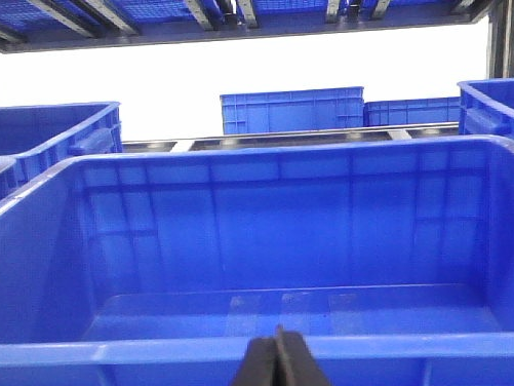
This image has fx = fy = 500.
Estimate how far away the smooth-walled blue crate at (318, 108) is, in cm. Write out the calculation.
Real span ≈ 39.2 cm
Edges: (222, 115), (362, 106)
Span in pixels = √((362 - 222)² + (115 - 106)²) = 140 px
Depth = focal length × real span / span in pixels = 500 × 39.2 / 140 = 140.0 cm
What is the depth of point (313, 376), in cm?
9.2
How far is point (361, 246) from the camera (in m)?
0.515
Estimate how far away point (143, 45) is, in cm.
194.0
